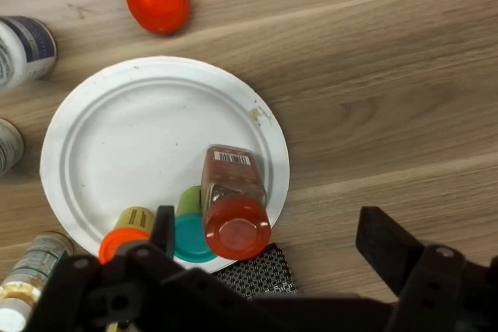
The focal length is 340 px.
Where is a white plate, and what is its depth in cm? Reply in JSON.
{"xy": [121, 150], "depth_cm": 31.2}
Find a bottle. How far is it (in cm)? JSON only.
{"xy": [232, 173], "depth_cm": 25.6}
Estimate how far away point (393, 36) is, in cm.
27.5
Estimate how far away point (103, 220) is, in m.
0.344
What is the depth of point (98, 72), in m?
0.264
